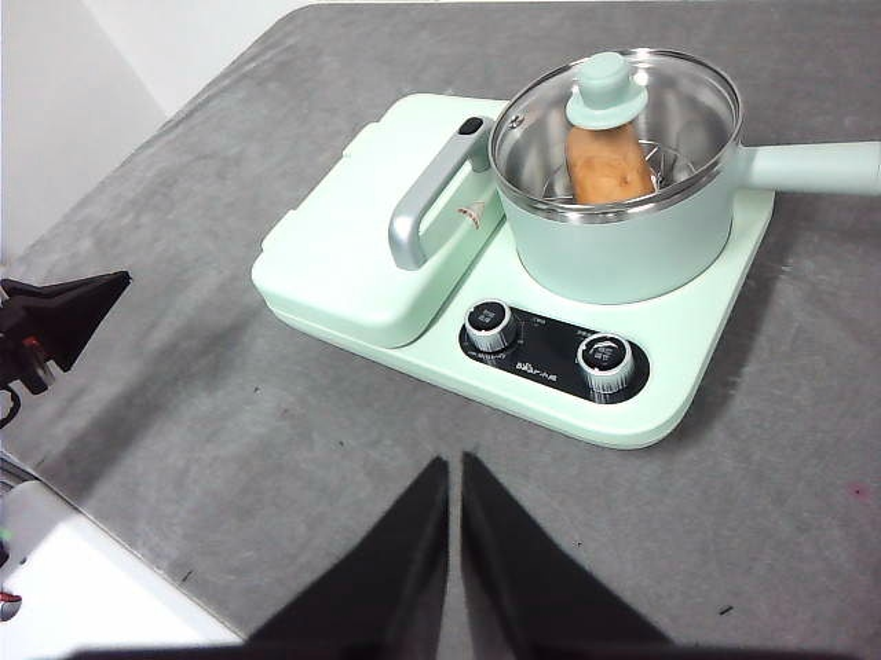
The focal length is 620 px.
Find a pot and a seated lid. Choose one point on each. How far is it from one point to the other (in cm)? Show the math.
Pot: pixel (628, 234), depth ≈ 36.9 cm
Seated lid: pixel (614, 118), depth ≈ 37.4 cm
Difference across the image ≈ 7.1 cm
Depth difference = 37.4 - 36.9 = 0.5 cm
Straight-line distance = √(difference across the image² + depth difference²) = √(7.1² + 0.5²) = 7.1 cm
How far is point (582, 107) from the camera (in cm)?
38.2
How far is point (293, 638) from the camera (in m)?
0.067
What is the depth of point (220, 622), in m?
0.428
